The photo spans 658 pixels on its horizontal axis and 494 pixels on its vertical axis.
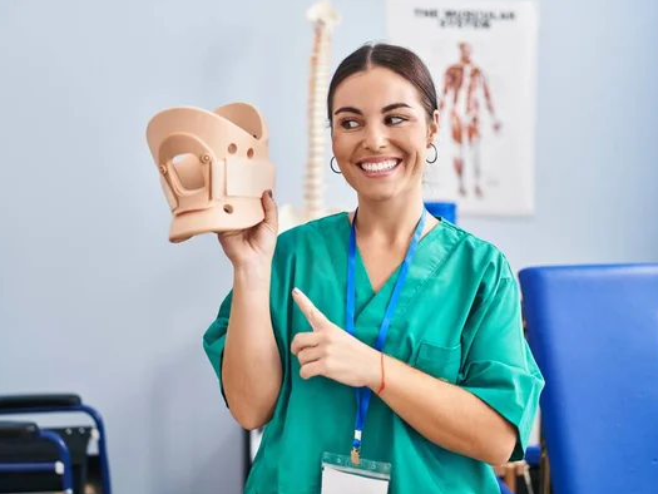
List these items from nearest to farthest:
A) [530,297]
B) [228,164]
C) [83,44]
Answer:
[228,164] < [530,297] < [83,44]

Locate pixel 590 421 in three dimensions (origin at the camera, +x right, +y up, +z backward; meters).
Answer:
(0.51, -0.34, -1.19)

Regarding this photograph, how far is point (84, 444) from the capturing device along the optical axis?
180 cm

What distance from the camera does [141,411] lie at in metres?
2.22

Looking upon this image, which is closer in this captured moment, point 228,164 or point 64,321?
point 228,164

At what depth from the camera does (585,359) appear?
3.97ft

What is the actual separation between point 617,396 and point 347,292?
0.66 metres

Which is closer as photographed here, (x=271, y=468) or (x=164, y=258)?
(x=271, y=468)

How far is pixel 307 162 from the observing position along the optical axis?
204cm

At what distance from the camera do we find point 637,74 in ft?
7.85

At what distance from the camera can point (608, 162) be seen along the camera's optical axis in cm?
241

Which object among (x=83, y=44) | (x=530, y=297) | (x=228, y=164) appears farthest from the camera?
(x=83, y=44)

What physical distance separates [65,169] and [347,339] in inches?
65.1

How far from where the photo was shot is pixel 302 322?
0.90 metres

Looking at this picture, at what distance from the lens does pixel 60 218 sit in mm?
2124

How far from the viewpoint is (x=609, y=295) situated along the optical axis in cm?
124

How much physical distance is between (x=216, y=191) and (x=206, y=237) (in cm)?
144

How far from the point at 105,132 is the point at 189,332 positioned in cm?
77

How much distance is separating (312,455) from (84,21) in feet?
5.98

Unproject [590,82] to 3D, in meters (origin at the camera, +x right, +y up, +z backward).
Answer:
(1.02, 0.64, -2.38)

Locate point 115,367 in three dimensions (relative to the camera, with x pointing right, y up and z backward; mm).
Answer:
(-768, -436, -2190)

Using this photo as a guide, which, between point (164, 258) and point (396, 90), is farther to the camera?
point (164, 258)

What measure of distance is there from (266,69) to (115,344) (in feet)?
3.69
